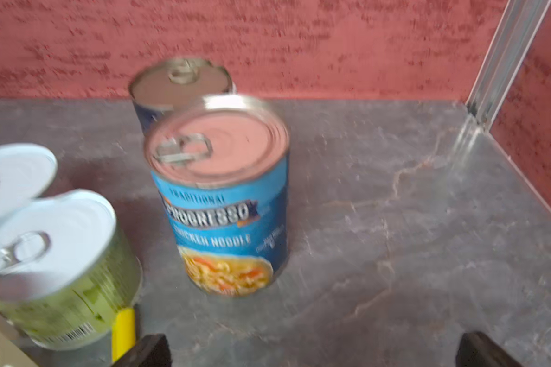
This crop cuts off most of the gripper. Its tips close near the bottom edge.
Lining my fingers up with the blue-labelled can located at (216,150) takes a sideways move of 5 centimetres left.
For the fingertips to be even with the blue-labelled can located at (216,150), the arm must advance 11 centimetres.
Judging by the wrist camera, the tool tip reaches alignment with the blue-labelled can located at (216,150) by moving up.
